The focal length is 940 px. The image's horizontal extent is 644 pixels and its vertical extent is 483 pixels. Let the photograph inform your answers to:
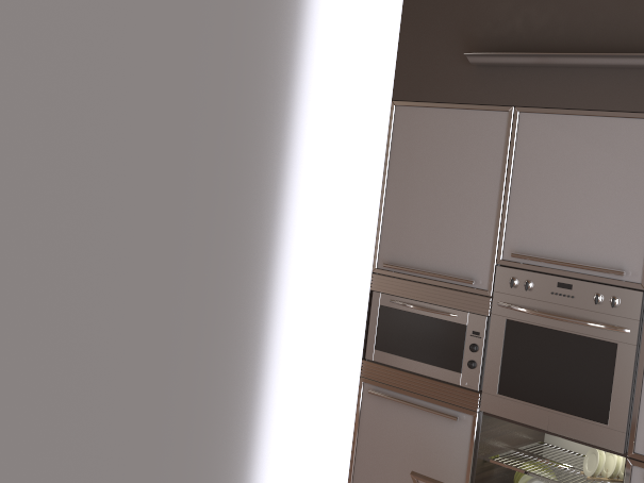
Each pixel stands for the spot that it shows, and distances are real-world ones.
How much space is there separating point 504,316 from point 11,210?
11.1 ft

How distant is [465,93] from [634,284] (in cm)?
103

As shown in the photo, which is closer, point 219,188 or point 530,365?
point 219,188

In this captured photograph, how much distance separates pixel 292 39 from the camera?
0.70 metres

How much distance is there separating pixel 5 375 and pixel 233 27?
28 centimetres

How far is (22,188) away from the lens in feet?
1.78

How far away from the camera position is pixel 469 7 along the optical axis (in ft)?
12.8

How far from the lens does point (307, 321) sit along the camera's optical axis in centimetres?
76

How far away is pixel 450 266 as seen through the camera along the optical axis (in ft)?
13.0

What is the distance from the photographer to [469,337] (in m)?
3.91

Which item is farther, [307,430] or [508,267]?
[508,267]

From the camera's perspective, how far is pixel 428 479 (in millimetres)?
3501

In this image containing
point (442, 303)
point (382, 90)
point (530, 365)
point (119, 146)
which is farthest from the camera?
point (442, 303)

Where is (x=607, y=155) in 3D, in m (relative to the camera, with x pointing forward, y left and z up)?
(3.55, -1.05, 0.32)

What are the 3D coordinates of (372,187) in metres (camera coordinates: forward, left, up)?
(0.85, -0.04, 0.05)

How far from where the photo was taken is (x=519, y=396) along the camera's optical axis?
3.76 m

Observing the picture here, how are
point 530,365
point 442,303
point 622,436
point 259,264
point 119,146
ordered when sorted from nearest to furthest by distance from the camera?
point 119,146
point 259,264
point 622,436
point 530,365
point 442,303

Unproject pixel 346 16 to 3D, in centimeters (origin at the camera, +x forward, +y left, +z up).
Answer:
(75, -2, 18)

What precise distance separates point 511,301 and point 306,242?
313cm

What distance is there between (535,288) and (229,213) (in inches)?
125

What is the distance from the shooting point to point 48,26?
0.54 m

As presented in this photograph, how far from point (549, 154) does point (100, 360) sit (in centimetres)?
327

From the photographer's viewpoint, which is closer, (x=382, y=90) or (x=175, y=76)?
(x=175, y=76)
